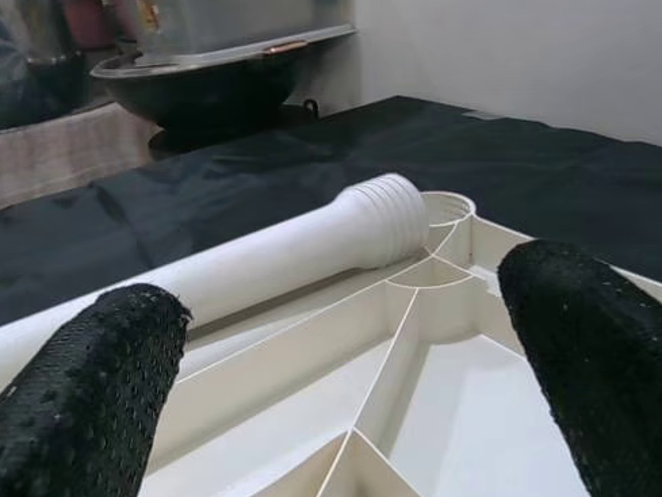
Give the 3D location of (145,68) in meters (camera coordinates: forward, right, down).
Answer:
(0.835, -0.284, -0.277)

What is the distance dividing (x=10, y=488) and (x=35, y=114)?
1.111 metres

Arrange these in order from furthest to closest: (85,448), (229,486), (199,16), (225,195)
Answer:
1. (199,16)
2. (225,195)
3. (229,486)
4. (85,448)

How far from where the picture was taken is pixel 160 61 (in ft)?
2.694

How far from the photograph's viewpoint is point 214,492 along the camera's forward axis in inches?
8.49

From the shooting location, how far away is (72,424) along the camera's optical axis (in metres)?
0.062

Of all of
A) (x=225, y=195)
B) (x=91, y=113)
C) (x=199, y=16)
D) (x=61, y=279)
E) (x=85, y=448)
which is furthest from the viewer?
(x=91, y=113)

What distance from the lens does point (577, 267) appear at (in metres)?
0.086

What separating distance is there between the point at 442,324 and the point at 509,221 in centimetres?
14.4

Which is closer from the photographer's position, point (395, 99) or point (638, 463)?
point (638, 463)

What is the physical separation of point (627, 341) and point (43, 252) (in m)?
0.478

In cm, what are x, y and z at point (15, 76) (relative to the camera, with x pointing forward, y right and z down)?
(97.0, -56.8, -31.0)

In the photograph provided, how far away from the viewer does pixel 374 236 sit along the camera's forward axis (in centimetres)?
32.9

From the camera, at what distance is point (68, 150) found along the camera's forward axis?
1026mm

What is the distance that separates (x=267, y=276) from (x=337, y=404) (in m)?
0.089

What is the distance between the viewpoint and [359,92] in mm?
895

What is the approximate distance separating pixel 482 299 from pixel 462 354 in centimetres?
3.2

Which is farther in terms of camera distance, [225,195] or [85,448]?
[225,195]

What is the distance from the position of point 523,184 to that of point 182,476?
353 millimetres

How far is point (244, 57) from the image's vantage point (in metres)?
0.765

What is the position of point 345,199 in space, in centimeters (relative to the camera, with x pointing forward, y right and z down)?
(32.9, 0.9, -2.9)

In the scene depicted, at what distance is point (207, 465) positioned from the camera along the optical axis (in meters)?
0.224

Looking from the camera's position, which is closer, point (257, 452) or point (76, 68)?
point (257, 452)
